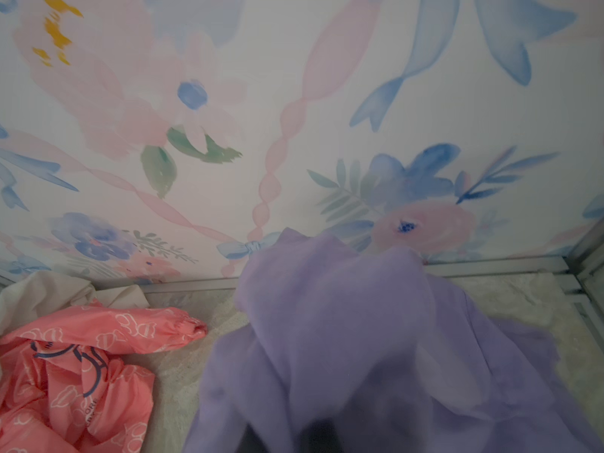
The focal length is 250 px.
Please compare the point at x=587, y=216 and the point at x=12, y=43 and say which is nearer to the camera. point at x=12, y=43
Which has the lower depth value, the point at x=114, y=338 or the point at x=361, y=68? point at x=361, y=68
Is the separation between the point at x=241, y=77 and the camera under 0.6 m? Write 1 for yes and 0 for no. 1
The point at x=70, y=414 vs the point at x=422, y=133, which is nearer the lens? point at x=422, y=133
